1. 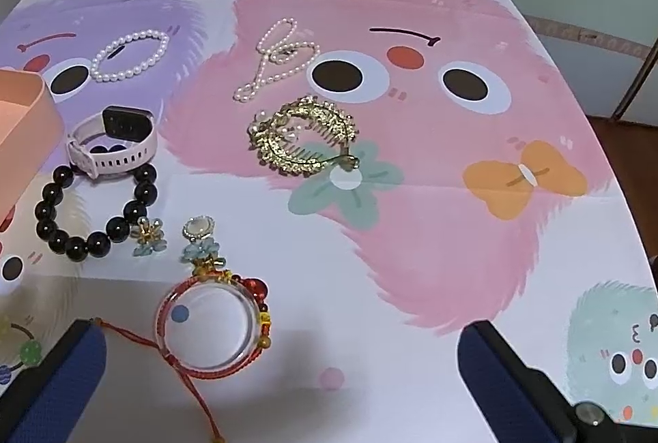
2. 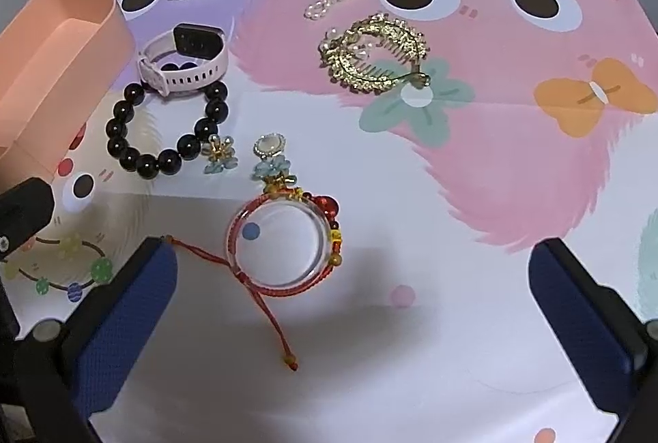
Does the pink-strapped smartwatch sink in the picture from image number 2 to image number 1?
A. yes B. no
A
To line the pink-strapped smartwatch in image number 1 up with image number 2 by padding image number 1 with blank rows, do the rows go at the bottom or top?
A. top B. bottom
B
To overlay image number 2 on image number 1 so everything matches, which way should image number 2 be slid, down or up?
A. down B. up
A
